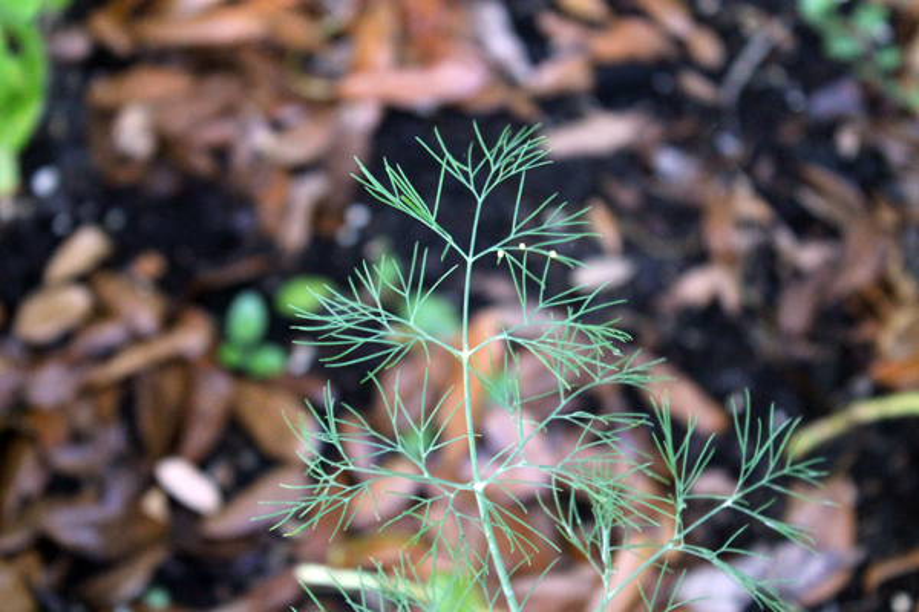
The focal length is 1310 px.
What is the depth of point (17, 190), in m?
0.434
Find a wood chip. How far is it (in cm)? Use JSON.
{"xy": [158, 349], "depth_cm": 41.8}
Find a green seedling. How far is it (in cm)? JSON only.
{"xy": [250, 338], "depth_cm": 42.2}
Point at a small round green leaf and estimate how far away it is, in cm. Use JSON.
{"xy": [302, 294], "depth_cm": 42.0}
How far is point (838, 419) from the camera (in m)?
0.412
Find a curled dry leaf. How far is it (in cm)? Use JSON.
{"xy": [421, 83], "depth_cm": 46.1}
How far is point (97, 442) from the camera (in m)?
0.404
